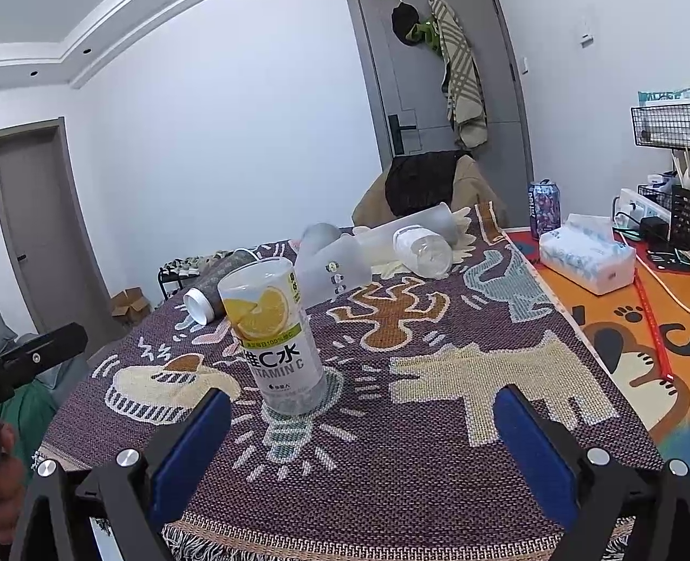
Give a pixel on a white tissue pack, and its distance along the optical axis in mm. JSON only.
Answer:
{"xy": [586, 260], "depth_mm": 356}

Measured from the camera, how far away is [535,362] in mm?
267

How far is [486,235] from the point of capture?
632 millimetres

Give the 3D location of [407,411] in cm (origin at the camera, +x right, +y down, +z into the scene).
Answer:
(5.1, 11.0, 26.1)

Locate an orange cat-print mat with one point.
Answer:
(687, 355)

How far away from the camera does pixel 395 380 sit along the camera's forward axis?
30.4 cm

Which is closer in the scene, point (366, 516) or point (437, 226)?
point (366, 516)

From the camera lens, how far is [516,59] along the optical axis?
1424 millimetres

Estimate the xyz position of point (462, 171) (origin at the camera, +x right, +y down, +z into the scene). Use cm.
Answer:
(38.9, -36.7, 102.2)

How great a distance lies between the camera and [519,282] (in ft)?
1.394

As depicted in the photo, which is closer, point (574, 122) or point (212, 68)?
point (574, 122)

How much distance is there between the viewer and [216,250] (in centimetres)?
221.6

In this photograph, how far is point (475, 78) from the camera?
1.456m

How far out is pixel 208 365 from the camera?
39.4cm

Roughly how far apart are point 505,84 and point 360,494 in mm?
2066

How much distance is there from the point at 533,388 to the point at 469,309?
163 millimetres

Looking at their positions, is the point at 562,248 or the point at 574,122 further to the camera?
the point at 574,122

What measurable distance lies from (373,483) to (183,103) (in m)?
2.389

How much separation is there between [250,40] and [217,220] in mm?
1229
